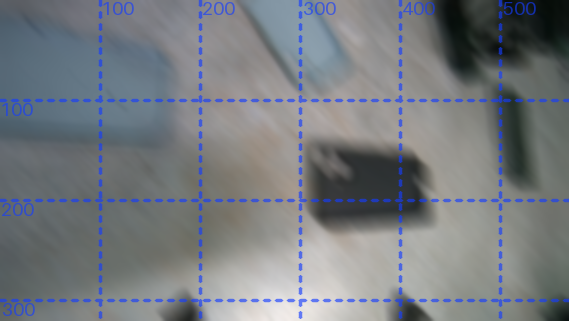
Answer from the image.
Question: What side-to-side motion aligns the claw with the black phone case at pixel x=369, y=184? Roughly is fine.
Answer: 84 millimetres right.

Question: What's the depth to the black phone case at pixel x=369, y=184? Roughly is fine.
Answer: 235 millimetres.

